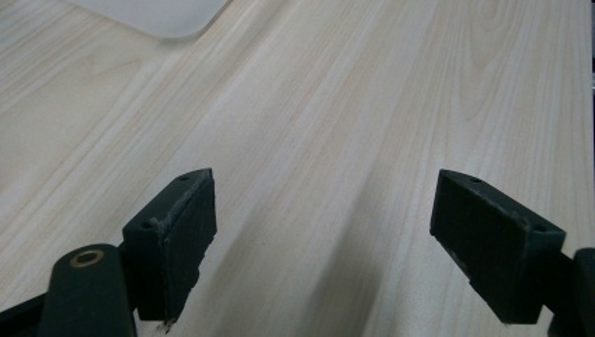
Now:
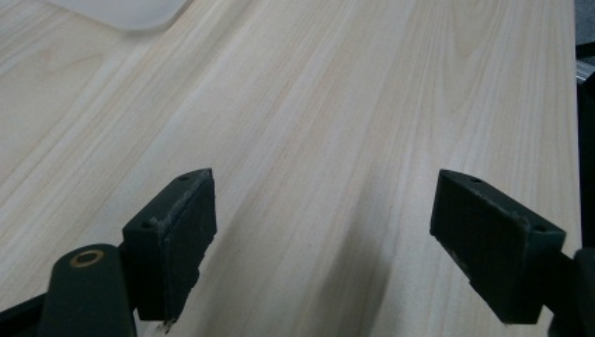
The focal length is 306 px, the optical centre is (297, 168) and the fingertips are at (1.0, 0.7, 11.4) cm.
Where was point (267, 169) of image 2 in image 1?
[290, 169]
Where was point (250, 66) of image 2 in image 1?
[275, 73]
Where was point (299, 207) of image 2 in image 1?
[320, 205]
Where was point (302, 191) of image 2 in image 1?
[323, 191]
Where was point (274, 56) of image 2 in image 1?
[298, 64]
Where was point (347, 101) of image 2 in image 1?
[366, 107]
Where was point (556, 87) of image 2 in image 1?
[572, 98]
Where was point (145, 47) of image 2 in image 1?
[178, 53]
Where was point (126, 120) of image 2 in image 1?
[162, 120]
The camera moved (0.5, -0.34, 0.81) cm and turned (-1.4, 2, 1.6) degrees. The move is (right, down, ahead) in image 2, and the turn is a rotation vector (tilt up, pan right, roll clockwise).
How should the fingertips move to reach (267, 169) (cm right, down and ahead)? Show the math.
In image 1: (290, 169)
Lens distortion: small
With the camera's turn undone = (290, 169) rotated by (1.4, -2, -1.6) degrees = (279, 162)
Shift in x = 279 − 267 = 12 px
Pixels from centre = 279 − 297 = -18 px
Depth = (focal length × move right − pixels from centre × move ahead) / shift = (306 × 0.5 − (-18) × 0.81) / 12 = (153 − (-14.58)) / 12 = 167.58 / 12 = 14.0 cm
Right of the camera = (x − centre x) × depth / focal length = (267 − 297) × 14.0 / 306 = -1.4 cm
Down from the camera = (y − centre y) × depth / focal length = (169 − 168) × 14.0 / 306 = 0.0 cm
From the fingertips = (right, down, depth) − fingertips = (-1.4, 0.0, 14.0) − (1.0, 0.7, 11.4) = (-2.4, -0.7, 2.6) cm
Is that point where the fingertips would close? no
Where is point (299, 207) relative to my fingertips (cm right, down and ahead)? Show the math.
In image 1: (320, 205)
Lens distortion: small
With the camera's turn undone = (320, 205) rotated by (1.4, -2, -1.6) degrees = (310, 197)
Shift in x = 310 − 299 = 11 px
Pixels from centre = 310 − 297 = 13 px
Depth = (focal length × move right − pixels from centre × move ahead) / shift = (306 × 0.5 − 13 × 0.81) / 11 = (153 − 10.53) / 11 = 142.47 / 11 = 13.0 cm
Right of the camera = (x − centre x) × depth / focal length = (299 − 297) × 13.0 / 306 = 0.1 cm
Down from the camera = (y − centre y) × depth / focal length = (207 − 168) × 13.0 / 306 = 1.7 cm
From the fingertips = (right, down, depth) − fingertips = (0.1, 1.7, 13.0) − (1.0, 0.7, 11.4) = (-0.9, 1.0, 1.6) cm
Is that point where the fingertips would close? maybe
